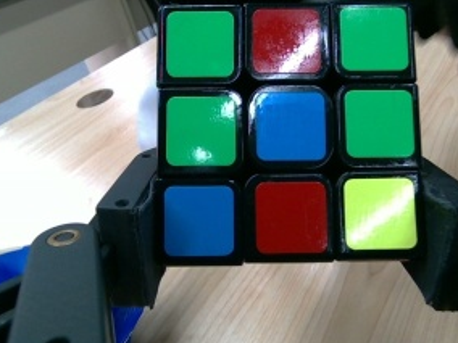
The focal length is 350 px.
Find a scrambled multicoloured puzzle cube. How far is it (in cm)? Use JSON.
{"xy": [289, 184], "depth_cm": 7.7}
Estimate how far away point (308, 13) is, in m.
0.081
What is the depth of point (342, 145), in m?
0.079
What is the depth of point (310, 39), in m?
0.081
